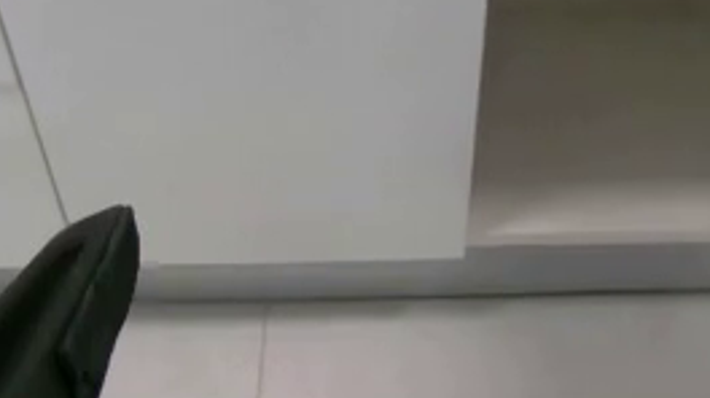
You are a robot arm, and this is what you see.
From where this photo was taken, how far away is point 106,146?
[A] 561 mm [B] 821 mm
[B] 821 mm
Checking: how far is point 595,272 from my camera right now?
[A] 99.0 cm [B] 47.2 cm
[A] 99.0 cm
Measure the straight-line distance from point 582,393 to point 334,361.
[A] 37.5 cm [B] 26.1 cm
[B] 26.1 cm
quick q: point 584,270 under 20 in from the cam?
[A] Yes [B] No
[B] No
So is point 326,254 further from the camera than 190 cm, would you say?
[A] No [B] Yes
[A] No
